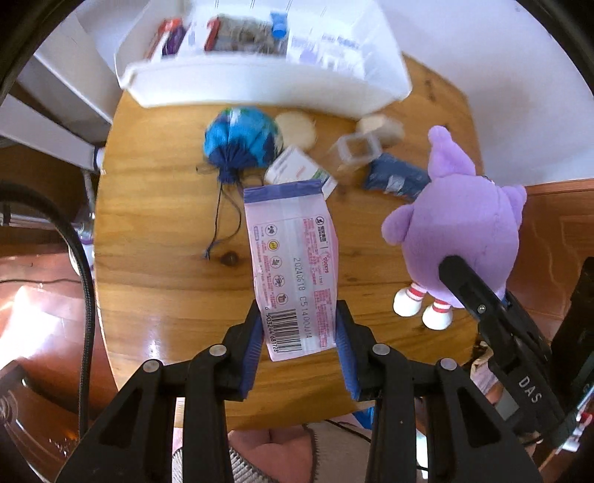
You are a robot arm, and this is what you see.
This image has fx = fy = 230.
Question: Check whether the width of the pink packet is under 2 cm. (yes/no)
Answer: No

Question: Estimate the distance from the camera to the pink packet. Answer in centimeters. Digits only.
Answer: 10.6

